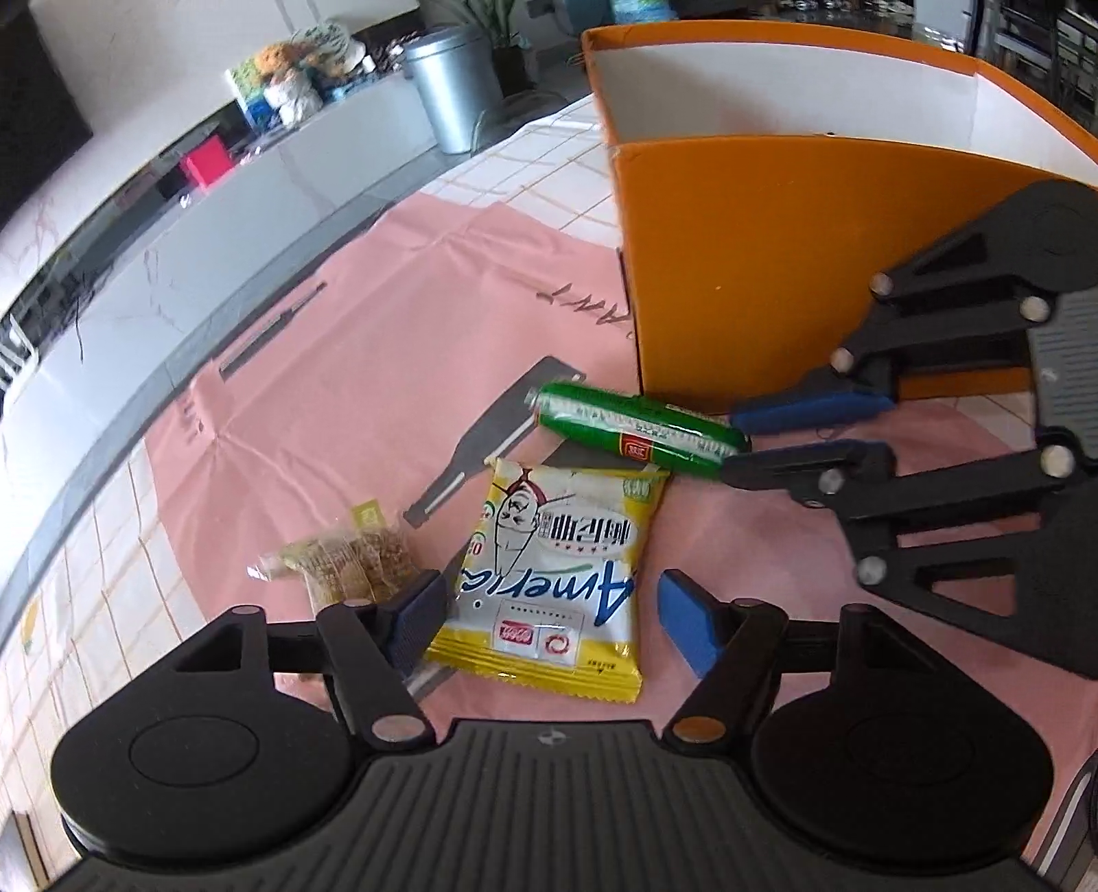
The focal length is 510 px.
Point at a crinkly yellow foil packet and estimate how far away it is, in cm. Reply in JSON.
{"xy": [556, 569], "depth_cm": 15.0}
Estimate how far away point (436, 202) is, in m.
0.333
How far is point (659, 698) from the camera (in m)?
0.139
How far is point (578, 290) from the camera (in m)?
0.242
